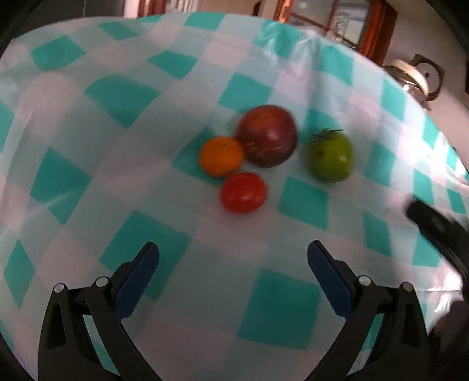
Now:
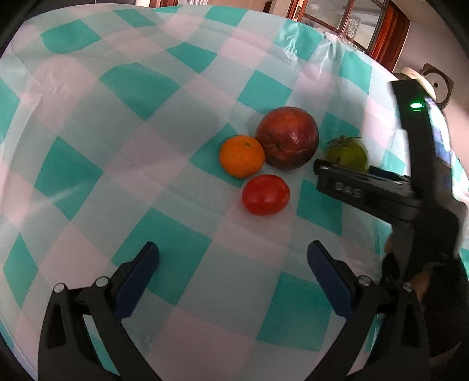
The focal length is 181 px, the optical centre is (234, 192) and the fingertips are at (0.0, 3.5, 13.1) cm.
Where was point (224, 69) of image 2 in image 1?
[204, 73]
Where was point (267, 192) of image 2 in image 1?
[246, 190]
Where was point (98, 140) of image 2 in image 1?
[85, 149]
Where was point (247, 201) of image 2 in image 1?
[226, 200]
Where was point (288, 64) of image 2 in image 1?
[268, 63]
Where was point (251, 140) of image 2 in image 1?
[229, 140]
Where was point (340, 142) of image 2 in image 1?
[322, 136]
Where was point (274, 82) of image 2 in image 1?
[254, 82]
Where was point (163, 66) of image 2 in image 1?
[145, 75]
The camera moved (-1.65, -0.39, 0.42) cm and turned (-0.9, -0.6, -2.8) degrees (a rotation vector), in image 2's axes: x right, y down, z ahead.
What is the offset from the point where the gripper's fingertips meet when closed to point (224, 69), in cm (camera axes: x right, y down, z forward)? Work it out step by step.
In image 1: (204, 73)
Lens distortion: too large to triangulate
Depth ≈ 20.2 cm
Right of the camera ≈ -1.4 cm
Down from the camera ≈ -16.7 cm
From the fingertips = (right, down, depth) - fingertips = (-1.4, -16.7, 20.2) - (0.0, 3.5, 13.1) = (-1.4, -20.2, 7.1) cm
Would closing now pinch that exact spot? no
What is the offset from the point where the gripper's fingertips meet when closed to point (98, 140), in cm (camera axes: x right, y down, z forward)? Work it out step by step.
In image 1: (85, 149)
Lens distortion: too large to triangulate
Depth ≈ 11.3 cm
Right of the camera ≈ -11.2 cm
Down from the camera ≈ -4.3 cm
From the fingertips = (right, down, depth) - fingertips = (-11.2, -4.3, 11.3) - (0.0, 3.5, 13.1) = (-11.2, -7.8, -1.8) cm
Would closing now pinch that exact spot? no
